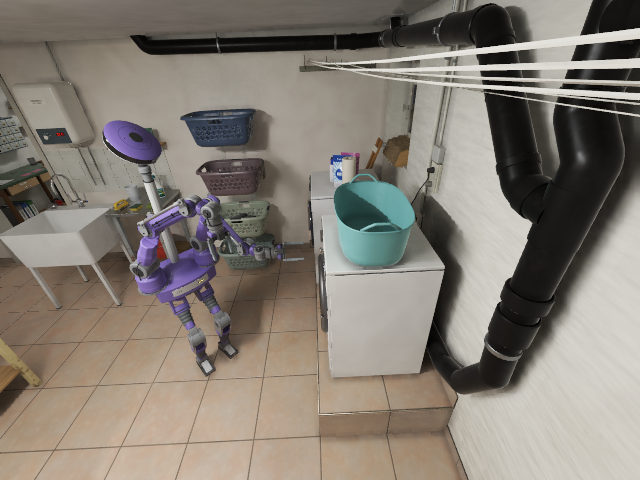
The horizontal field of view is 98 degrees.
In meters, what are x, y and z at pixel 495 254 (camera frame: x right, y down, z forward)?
(0.716, 0.059, 1.140)

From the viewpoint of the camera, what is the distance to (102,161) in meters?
2.886

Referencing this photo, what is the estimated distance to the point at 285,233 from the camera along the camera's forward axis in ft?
11.180

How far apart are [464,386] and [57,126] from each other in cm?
357.8

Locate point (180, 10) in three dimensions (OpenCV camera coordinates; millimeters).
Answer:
(-722, -1188, 1447)

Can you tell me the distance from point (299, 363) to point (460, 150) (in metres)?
1.805

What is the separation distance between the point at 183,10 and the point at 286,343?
226.3cm

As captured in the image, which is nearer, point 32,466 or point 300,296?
point 32,466

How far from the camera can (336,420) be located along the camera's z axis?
1612 mm

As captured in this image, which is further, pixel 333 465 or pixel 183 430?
pixel 183 430

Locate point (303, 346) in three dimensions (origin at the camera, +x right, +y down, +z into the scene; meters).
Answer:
(-0.135, 0.869, 2.281)

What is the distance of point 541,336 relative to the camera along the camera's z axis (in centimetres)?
92.1

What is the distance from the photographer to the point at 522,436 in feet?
3.383

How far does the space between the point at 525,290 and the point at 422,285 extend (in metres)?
0.582

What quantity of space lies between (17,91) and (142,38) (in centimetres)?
113.3

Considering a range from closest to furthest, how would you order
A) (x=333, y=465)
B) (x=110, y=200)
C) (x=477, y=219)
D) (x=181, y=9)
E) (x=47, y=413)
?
(x=477, y=219)
(x=181, y=9)
(x=333, y=465)
(x=47, y=413)
(x=110, y=200)

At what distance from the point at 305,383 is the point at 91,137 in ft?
9.812

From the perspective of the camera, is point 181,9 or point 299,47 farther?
point 299,47

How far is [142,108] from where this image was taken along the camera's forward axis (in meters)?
2.646

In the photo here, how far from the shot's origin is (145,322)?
8.444 feet

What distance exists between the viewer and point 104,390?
2031 mm

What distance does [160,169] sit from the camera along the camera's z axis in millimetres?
2947

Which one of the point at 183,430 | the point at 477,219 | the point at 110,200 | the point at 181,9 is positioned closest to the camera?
the point at 477,219
